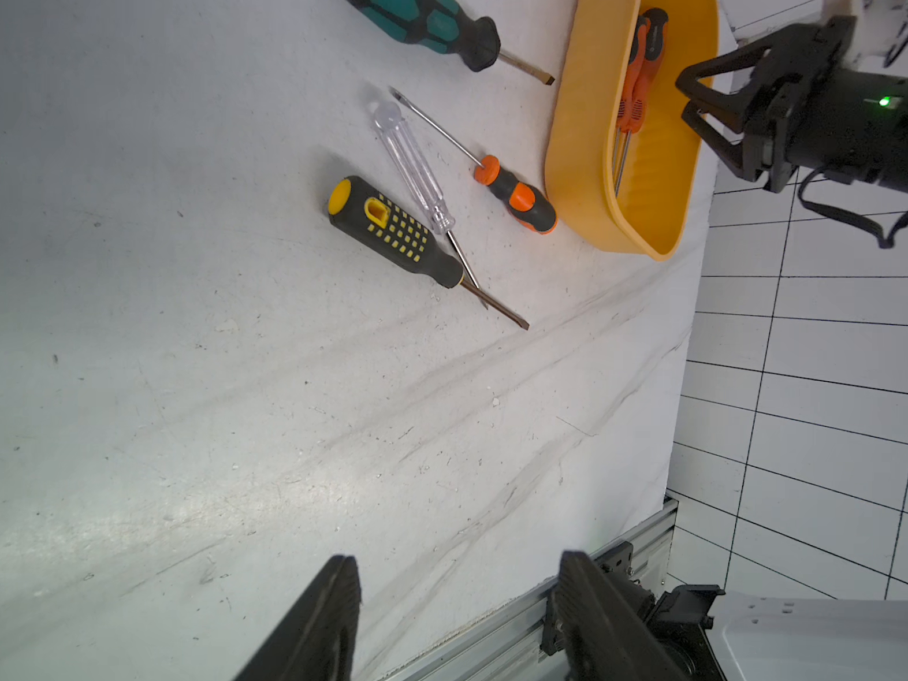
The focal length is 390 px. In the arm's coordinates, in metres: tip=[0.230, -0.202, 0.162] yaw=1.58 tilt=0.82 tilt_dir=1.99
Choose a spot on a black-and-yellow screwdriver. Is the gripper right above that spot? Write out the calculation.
Black-and-yellow screwdriver: pixel (365, 212)
Going straight down, the gripper lands at: (249, 417)
Gap right in the image: about 0.053 m
Gap up in the image: about 0.096 m
Image right, in the arm's axes = (cos(yaw), sin(yaw)) = (cos(1.58), sin(1.58)) = (-0.009, 1.000)
Image up, in the arm's axes = (-sin(yaw), cos(yaw)) = (-1.000, -0.009)
Move = gap right * image right + gap up * image up = 0.053 * (-0.009, 1.000) + 0.096 * (-1.000, -0.009) = (-0.096, 0.052) m
New position = tip + move = (0.230, -0.202) + (-0.096, 0.052) = (0.134, -0.150) m
Distance to move = sqrt((-0.096)^2 + 0.052^2) = 0.109 m
Lined up (within 0.02 m)? 0.109 >= 0.02, so no
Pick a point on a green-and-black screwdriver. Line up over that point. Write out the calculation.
Green-and-black screwdriver: pixel (431, 22)
Going straight down, the gripper lands at: (249, 417)
Gap right in the image: about 0.095 m
Gap up in the image: about 0.189 m
Image right, in the arm's axes = (cos(yaw), sin(yaw)) = (cos(1.58), sin(1.58)) = (-0.009, 1.000)
Image up, in the arm's axes = (-sin(yaw), cos(yaw)) = (-1.000, -0.009)
Move = gap right * image right + gap up * image up = 0.095 * (-0.009, 1.000) + 0.189 * (-1.000, -0.009) = (-0.190, 0.093) m
New position = tip + move = (0.230, -0.202) + (-0.190, 0.093) = (0.040, -0.109) m
Distance to move = sqrt((-0.190)^2 + 0.093^2) = 0.212 m
Already lined up (within 0.02 m)? 0.212 >= 0.02, so no
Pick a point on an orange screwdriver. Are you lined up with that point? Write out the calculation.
Orange screwdriver: pixel (643, 104)
Going straight down, the gripper lands at: (249, 417)
Gap right in the image: about 0.360 m
Gap up in the image: about 0.217 m
Image right, in the arm's axes = (cos(yaw), sin(yaw)) = (cos(1.58), sin(1.58)) = (-0.009, 1.000)
Image up, in the arm's axes = (-sin(yaw), cos(yaw)) = (-1.000, -0.009)
Move = gap right * image right + gap up * image up = 0.360 * (-0.009, 1.000) + 0.217 * (-1.000, -0.009) = (-0.220, 0.358) m
New position = tip + move = (0.230, -0.202) + (-0.220, 0.358) = (0.010, 0.156) m
Distance to move = sqrt((-0.220)^2 + 0.358^2) = 0.420 m
Lined up (within 0.02 m)? 0.420 >= 0.02, so no
